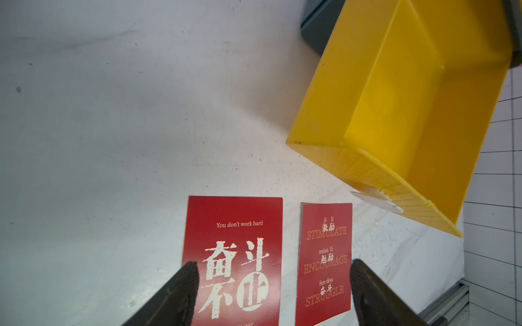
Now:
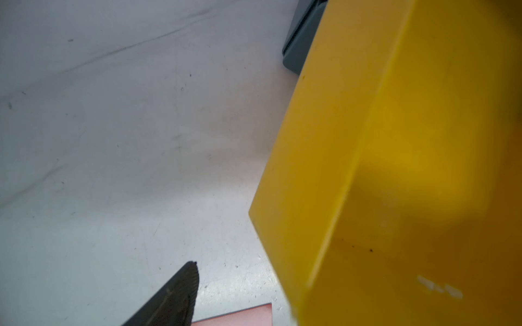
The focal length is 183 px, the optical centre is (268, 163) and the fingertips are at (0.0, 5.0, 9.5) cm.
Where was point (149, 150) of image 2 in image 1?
[205, 45]
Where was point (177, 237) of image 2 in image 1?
[219, 121]
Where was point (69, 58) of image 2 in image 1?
out of view
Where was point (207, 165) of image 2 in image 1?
[245, 72]
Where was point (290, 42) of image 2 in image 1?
[306, 20]
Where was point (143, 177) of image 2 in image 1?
[198, 64]
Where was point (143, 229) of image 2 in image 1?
[194, 105]
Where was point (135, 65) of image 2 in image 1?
out of view
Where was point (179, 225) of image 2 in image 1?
[221, 112]
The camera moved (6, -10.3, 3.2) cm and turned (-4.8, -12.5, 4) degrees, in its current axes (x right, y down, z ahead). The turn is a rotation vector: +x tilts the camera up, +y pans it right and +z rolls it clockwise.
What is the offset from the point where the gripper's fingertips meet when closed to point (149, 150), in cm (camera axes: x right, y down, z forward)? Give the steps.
In image 1: (205, 45)
Lens distortion: small
Corrected for the turn = (205, 45) rotated by (4.8, 12.5, -4) degrees = (236, 33)
Disparity in y = 33 - 150 = -117 px
Pixels from centre = 33 - 163 = -130 px
Depth = (focal length × move down - pixels from centre × move ahead) / disparity = (183 × (-10.3) - (-130) × 3.2) / (-117) = (-1884.9 - (-416)) / (-117) = -1468.9 / (-117) = 12.6 cm
Right of the camera = (x - centre x) × depth / focal length = (149 - 268) × 12.6 / 183 = -8.2 cm
Down from the camera = (y - centre y) × depth / focal length = (150 - 163) × 12.6 / 183 = -0.9 cm
From the fingertips = (right, down, depth) - fingertips = (-8.2, -0.9, 12.6) - (0.0, 5.0, 9.5) = (-8.2, -5.9, 3.1) cm
Between the fingers? no
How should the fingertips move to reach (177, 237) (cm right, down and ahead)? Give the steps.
In image 1: (219, 121)
Lens distortion: small
Corrected for the turn = (219, 121) rotated by (4.8, 12.5, -4) degrees = (256, 108)
Disparity in y = 108 - 237 = -129 px
Pixels from centre = 108 - 163 = -55 px
Depth = (focal length × move down - pixels from centre × move ahead) / disparity = (183 × (-10.3) - (-55) × 3.2) / (-129) = (-1884.9 - (-176)) / (-129) = -1708.9 / (-129) = 13.2 cm
Right of the camera ≈ -6.6 cm
Down from the camera ≈ 5.0 cm
From the fingertips = (right, down, depth) - fingertips = (-6.6, 5.0, 13.2) - (0.0, 5.0, 9.5) = (-6.6, 0.0, 3.7) cm
Between the fingers? no
